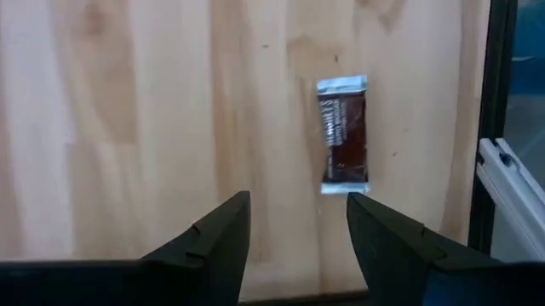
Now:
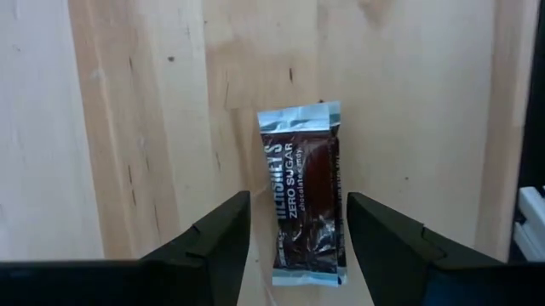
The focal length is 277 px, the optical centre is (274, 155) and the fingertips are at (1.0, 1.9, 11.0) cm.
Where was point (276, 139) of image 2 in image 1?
[327, 98]
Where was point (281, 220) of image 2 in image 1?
[331, 146]
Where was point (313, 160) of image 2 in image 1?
[350, 110]
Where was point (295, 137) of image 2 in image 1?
[339, 96]
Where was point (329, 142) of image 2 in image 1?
[360, 100]
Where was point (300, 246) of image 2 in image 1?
[342, 163]
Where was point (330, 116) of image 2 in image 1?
[361, 83]
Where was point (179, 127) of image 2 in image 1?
[267, 88]
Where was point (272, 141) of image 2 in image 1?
[324, 98]
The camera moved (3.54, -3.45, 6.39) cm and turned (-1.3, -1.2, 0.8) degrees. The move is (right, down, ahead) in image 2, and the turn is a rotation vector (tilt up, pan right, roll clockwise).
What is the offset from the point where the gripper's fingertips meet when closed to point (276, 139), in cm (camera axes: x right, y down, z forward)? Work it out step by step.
Same point in image 1: (327, 98)
Lens distortion: small
Corrected for the turn = (327, 98) rotated by (1.3, 1.2, -0.8) degrees = (332, 90)
Shift in x = 332 - 276 = 56 px
Pixels from centre = 332 - 274 = 58 px
Depth = (focal length * move right - pixels from centre * move ahead) / shift = (277 * 3.54 - 58 * 6.39) / 56 = (980.58 - 370.62) / 56 = 609.96 / 56 = 10.9 cm
Right of the camera = (x - centre x) * depth / focal length = (276 - 274) * 10.9 / 277 = 0.1 cm
Down from the camera = (y - centre y) * depth / focal length = (139 - 155) * 10.9 / 277 = -0.6 cm
From the fingertips = (right, down, depth) - fingertips = (0.1, -0.6, 10.9) - (1.0, 1.9, 11.0) = (-0.9, -2.5, -0.1) cm
Would the fingertips close on that exact spot? no
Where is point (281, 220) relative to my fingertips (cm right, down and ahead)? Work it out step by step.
Same point in image 1: (331, 146)
Lens distortion: small
Corrected for the turn = (331, 146) rotated by (1.3, 1.2, -0.8) degrees = (337, 139)
Shift in y = 139 - 220 = -81 px
Pixels from centre = 139 - 155 = -16 px
Depth = (focal length * move down - pixels from centre * move ahead) / shift = (277 * (-3.45) - (-16) * 6.39) / (-81) = (-955.65 - (-102.24)) / (-81) = -853.41 / (-81) = 10.5 cm
Right of the camera = (x - centre x) * depth / focal length = (281 - 274) * 10.5 / 277 = 0.3 cm
Down from the camera = (y - centre y) * depth / focal length = (220 - 155) * 10.5 / 277 = 2.5 cm
From the fingertips = (right, down, depth) - fingertips = (0.3, 2.5, 10.5) - (1.0, 1.9, 11.0) = (-0.7, 0.6, -0.5) cm
Would the fingertips close on that exact spot? yes
